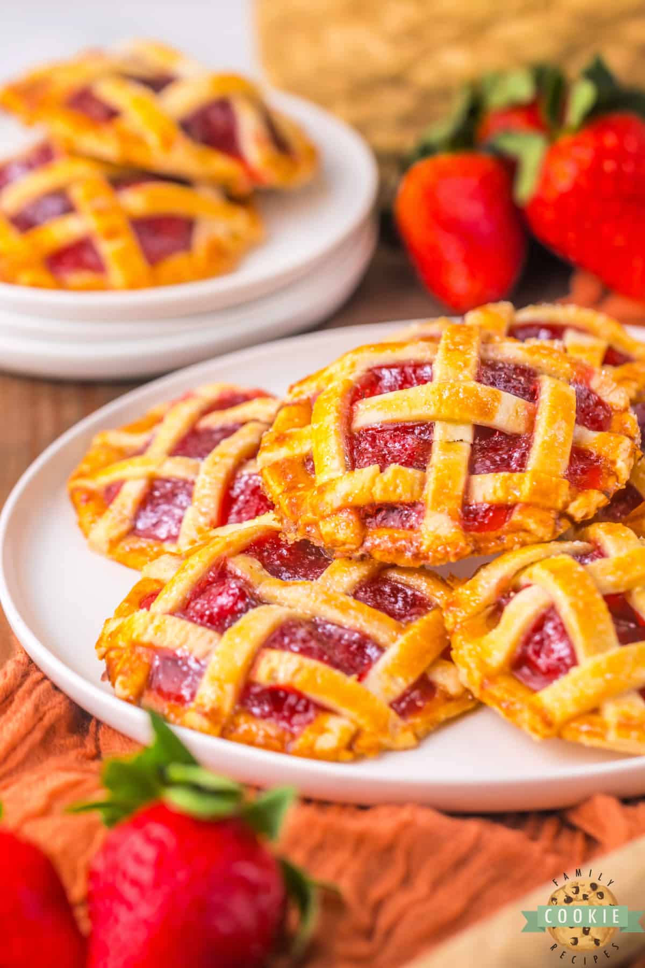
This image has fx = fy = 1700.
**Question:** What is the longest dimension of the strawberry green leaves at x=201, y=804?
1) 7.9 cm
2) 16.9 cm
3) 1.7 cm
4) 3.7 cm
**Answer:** 4) 3.7 cm

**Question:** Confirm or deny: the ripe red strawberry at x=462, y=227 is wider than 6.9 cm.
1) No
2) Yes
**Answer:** 1) No

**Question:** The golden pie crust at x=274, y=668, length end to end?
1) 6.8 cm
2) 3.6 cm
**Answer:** 1) 6.8 cm

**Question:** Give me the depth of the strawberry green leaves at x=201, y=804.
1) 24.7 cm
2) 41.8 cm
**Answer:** 1) 24.7 cm

